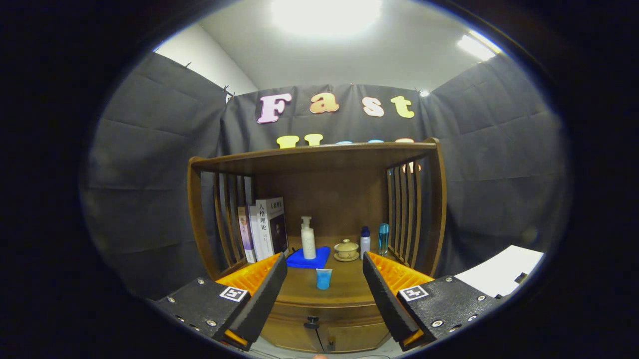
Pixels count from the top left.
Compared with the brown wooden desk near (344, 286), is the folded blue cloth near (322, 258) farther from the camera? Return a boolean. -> True
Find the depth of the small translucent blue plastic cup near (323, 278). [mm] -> 341mm
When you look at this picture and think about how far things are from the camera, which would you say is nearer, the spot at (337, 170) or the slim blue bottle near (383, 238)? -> The slim blue bottle near (383, 238)
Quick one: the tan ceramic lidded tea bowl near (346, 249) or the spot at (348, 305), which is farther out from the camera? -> The tan ceramic lidded tea bowl near (346, 249)
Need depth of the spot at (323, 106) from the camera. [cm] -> 111.1cm
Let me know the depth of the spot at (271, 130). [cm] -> 107.9cm
